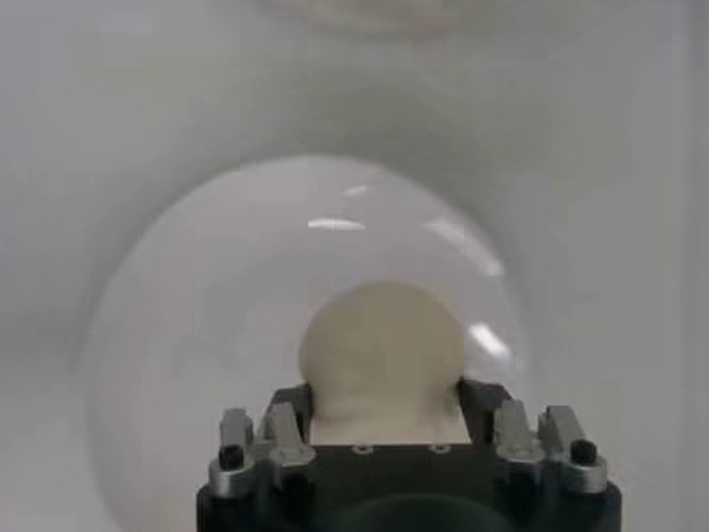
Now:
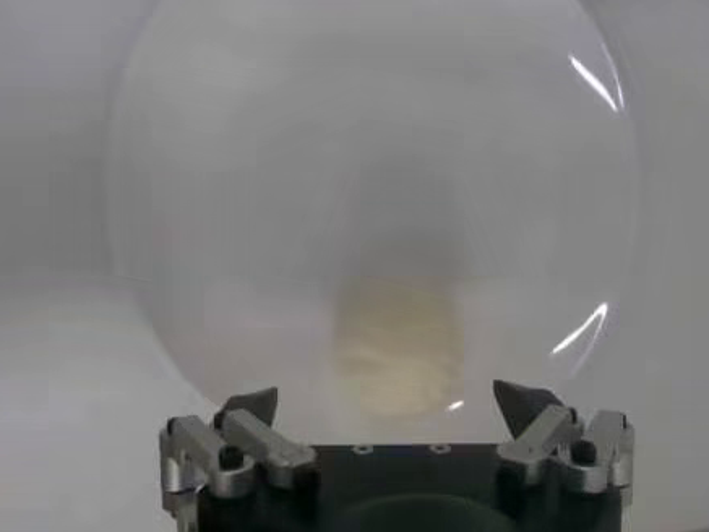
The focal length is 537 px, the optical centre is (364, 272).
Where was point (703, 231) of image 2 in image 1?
[596, 401]
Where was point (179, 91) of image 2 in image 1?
[146, 301]
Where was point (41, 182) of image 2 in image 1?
[27, 370]
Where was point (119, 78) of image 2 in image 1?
[99, 287]
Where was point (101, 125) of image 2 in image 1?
[81, 324]
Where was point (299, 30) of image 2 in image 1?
[247, 249]
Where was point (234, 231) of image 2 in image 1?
[184, 410]
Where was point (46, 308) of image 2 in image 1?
[20, 475]
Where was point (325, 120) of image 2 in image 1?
[266, 318]
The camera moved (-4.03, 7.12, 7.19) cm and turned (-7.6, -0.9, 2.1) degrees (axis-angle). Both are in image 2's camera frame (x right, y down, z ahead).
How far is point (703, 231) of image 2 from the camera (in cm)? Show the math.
Match in image 1: (596, 401)
Lens distortion: small
With the camera's turn undone = (596, 401) rotated by (7.6, 0.9, -2.1) degrees = (604, 320)
Disparity in x = 604 - 703 = -99 px
Pixels from centre = 604 - 364 = 240 px
Depth = (focal length · move right - pixels from centre · move ahead) / disparity = (537 · (-4.03) - 240 · 7.19) / (-99) = (-2164.11 - 1725.6) / (-99) = -3889.71 / (-99) = 39.3 cm
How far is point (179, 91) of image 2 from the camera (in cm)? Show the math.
Match in image 1: (146, 301)
Lens distortion: small
With the camera's turn undone = (146, 301) rotated by (7.6, 0.9, -2.1) degrees = (156, 237)
Disparity in y = 237 - 91 = 146 px
Pixels from centre = 237 - 272 = -35 px
Depth = (focal length · move down - pixels from centre · move ahead) / disparity = (537 · 7.12 - (-35) · 7.19) / 146 = (3823.44 - (-251.65)) / 146 = 4075.09 / 146 = 27.9 cm
